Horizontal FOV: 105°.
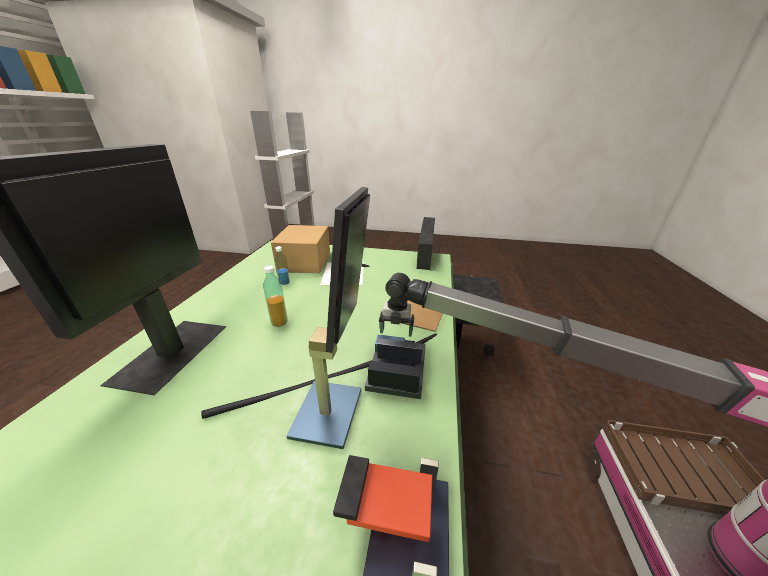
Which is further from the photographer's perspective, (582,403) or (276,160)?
(276,160)

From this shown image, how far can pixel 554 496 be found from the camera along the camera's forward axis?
1.424m

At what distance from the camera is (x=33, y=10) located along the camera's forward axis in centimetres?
331.4

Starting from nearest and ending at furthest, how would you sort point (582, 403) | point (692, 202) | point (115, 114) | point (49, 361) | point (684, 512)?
1. point (684, 512)
2. point (582, 403)
3. point (49, 361)
4. point (115, 114)
5. point (692, 202)

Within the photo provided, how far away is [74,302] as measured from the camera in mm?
733

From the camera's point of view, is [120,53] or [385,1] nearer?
[120,53]

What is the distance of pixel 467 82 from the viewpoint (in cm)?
365.5

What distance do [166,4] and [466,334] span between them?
4009mm

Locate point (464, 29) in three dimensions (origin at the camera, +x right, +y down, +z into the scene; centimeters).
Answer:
(92.6, -297.4, 342.2)

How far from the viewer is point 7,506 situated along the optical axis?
0.663 meters

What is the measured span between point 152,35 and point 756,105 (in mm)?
5997

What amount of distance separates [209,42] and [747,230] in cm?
561.6

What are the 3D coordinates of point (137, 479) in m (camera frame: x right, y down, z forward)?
(-0.593, 0.461, 0.715)

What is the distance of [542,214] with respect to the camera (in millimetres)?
4242

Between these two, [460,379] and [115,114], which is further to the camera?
[115,114]

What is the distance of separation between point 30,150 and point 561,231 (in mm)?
6718

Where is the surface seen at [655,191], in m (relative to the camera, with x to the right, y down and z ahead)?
(3.529, -1.254, 3.867)

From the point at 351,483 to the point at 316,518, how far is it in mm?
155

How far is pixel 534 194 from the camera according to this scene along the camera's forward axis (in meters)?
4.134

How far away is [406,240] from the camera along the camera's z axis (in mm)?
4392

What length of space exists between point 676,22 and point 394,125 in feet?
10.187

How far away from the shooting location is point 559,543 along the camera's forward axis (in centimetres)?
126.6

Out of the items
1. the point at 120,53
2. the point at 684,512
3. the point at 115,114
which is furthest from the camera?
the point at 115,114
